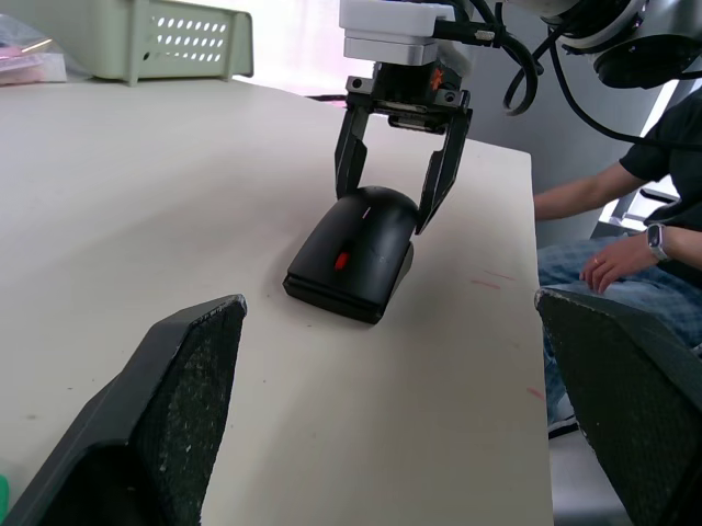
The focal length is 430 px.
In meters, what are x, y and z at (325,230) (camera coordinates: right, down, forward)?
(-0.018, -0.019, 0.259)

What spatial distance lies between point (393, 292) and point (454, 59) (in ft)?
0.482

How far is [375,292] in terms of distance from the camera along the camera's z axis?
0.228m

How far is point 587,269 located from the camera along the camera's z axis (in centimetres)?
89.7

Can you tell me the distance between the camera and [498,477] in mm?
156

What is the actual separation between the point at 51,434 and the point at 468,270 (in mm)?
246

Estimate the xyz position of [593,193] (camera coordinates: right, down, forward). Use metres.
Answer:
(0.632, -0.185, 1.147)

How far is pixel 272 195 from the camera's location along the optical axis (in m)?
0.348

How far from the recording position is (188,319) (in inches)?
3.09

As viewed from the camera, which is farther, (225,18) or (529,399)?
(225,18)

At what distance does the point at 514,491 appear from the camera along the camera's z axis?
152 millimetres

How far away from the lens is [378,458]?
0.503 feet

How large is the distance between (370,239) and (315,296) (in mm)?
49

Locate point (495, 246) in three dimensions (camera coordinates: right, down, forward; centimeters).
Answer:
(11.3, -1.4, 35.1)

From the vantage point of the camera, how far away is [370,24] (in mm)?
204

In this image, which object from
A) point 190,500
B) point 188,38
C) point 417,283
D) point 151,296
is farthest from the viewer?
point 188,38

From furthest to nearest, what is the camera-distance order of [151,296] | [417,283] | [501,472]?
[417,283], [151,296], [501,472]

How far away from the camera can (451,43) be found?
245 mm

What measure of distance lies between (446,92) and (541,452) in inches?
8.06

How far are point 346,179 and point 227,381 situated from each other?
0.758 ft

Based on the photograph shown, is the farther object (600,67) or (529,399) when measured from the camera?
(600,67)

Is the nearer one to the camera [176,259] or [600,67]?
[176,259]

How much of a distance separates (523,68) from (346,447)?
0.800 feet
